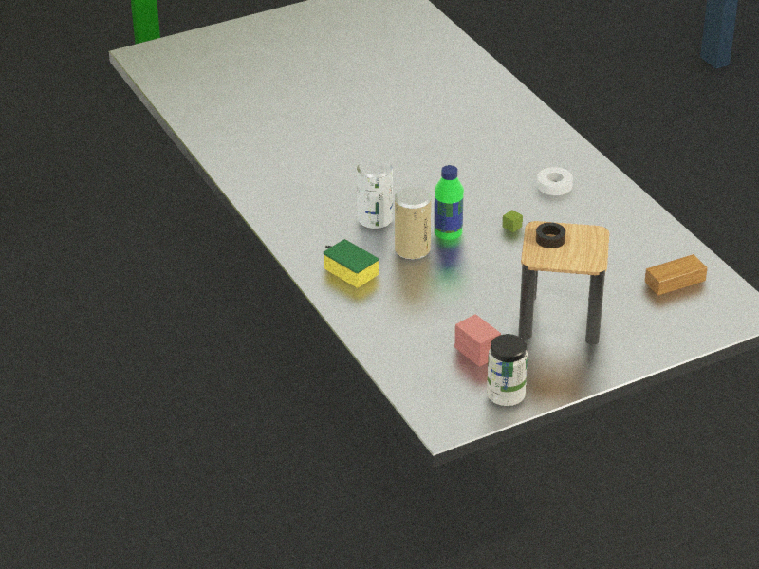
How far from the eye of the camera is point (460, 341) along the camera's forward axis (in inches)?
120.78

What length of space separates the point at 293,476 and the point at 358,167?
3.139ft

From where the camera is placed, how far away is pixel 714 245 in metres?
4.684

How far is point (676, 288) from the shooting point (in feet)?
10.543

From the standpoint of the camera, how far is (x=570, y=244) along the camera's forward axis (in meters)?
3.060

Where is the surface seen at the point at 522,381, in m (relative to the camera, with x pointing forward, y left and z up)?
(2.944, -0.234, -0.159)

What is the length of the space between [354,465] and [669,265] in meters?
1.088

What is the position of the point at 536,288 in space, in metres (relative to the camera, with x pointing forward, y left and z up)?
(3.183, -0.278, -0.008)

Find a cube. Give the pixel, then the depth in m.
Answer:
(512,221), 3.340 m

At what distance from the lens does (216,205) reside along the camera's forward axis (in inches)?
190.43

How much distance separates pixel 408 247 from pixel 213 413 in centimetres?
106.7

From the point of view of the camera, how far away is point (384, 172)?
3.299m

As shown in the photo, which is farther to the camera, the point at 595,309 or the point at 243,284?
the point at 243,284

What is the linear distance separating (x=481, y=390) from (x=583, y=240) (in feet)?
1.035

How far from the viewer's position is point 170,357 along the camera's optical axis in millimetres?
4336

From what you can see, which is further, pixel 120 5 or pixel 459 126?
pixel 120 5

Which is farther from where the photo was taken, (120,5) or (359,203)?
(120,5)

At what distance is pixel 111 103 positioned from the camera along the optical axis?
524.6 centimetres
